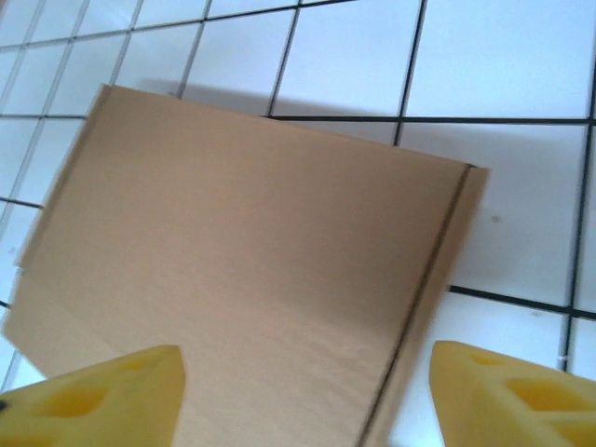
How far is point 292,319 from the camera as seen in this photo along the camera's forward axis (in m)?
0.177

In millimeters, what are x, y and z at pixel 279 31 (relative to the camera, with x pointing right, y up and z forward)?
(-15, 160, 297)

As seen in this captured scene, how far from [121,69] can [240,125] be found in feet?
0.766

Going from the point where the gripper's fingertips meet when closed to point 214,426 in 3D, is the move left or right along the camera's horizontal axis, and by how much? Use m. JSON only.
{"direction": "left", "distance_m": 0.044}

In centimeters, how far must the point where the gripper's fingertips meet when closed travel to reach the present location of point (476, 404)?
4.0

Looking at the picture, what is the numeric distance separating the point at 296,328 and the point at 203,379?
0.059 metres

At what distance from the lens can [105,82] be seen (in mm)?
379

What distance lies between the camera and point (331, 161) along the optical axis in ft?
0.623

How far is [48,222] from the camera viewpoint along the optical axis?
0.277m

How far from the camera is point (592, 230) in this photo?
0.590ft

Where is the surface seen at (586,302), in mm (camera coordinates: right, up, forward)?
(138, -36, 174)

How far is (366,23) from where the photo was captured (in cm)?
26.5

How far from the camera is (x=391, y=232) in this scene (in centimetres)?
16.8

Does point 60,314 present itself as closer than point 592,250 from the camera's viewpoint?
No

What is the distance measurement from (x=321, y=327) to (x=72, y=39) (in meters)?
0.466

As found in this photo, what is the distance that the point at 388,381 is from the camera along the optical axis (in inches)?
6.07

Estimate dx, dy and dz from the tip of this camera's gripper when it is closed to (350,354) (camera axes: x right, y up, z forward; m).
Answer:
(0.021, -0.021, 0.069)

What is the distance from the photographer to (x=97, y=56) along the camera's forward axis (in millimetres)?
398

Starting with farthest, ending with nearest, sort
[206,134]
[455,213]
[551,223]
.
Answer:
[206,134] > [551,223] > [455,213]

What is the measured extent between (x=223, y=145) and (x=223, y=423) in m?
0.152

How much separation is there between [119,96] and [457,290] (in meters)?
0.273

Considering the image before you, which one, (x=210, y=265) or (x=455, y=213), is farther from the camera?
(x=210, y=265)

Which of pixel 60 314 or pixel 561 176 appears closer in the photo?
pixel 561 176

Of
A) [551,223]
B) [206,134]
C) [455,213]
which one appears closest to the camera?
[455,213]

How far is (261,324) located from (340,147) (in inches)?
3.87

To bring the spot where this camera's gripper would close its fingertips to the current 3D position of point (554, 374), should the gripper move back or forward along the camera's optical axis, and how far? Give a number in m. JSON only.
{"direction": "back", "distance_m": 0.023}

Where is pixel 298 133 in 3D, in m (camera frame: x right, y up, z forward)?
(0.000, 0.052, 0.203)
